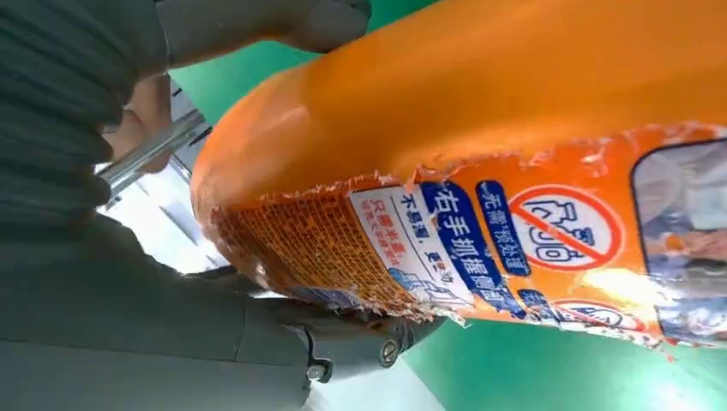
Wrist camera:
**The spot at x=141, y=145 — depth, in inches? Roughly is fine.**
34

